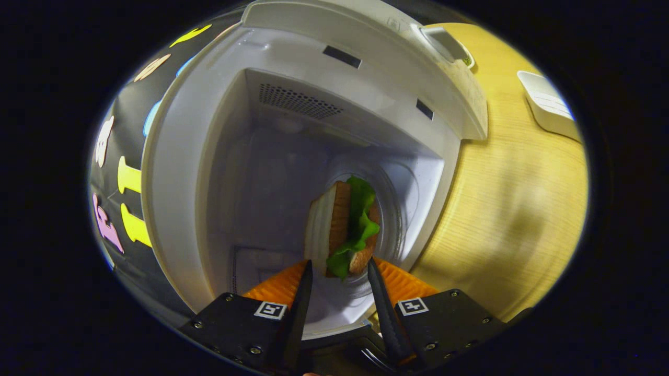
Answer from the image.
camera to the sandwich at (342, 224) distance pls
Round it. 0.13m
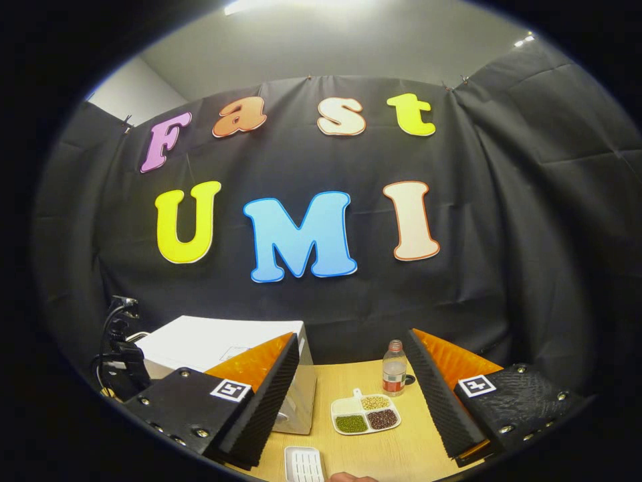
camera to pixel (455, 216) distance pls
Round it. 0.65m
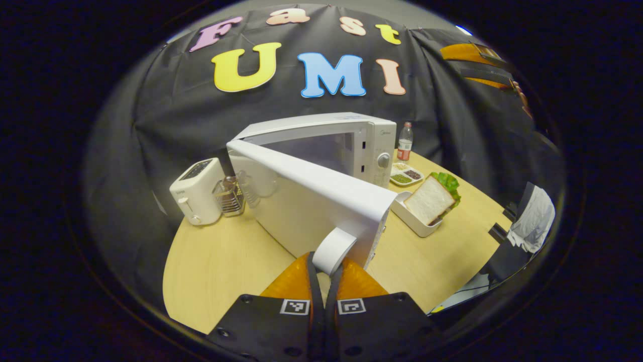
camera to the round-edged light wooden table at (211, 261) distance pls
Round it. 0.30m
